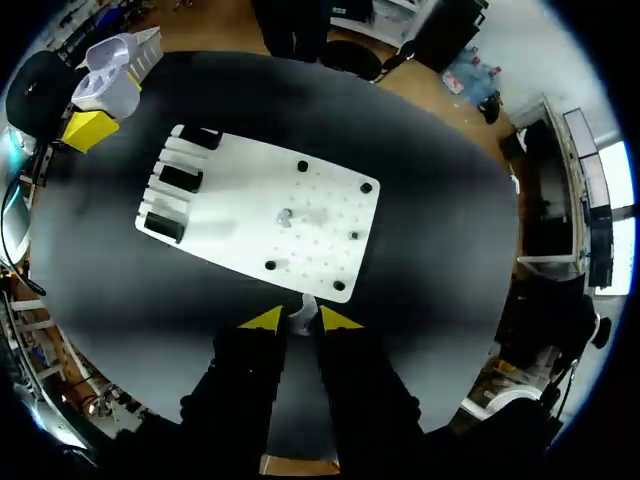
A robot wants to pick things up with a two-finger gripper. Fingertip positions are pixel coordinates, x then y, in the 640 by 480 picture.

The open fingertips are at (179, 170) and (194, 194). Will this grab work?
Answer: No

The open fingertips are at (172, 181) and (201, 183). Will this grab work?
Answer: No

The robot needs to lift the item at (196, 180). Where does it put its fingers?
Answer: [[180, 198], [193, 166]]

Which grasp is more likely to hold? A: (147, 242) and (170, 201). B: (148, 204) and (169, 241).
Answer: A

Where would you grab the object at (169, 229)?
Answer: [[163, 243], [174, 210]]

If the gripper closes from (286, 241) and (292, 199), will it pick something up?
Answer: Yes

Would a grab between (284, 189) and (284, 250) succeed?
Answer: Yes

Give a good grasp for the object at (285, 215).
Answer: [[268, 217], [301, 221]]

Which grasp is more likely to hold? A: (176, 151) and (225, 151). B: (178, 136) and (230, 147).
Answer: B

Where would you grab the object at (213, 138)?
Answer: [[195, 155], [209, 126]]

